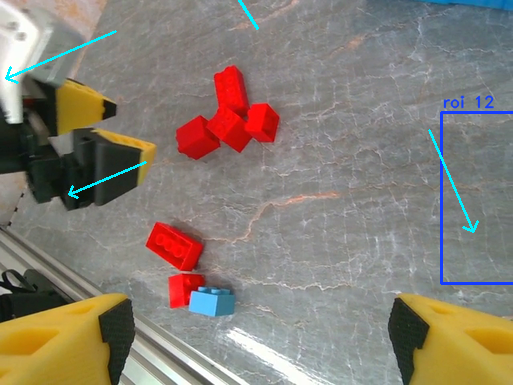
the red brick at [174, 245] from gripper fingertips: 10.7in
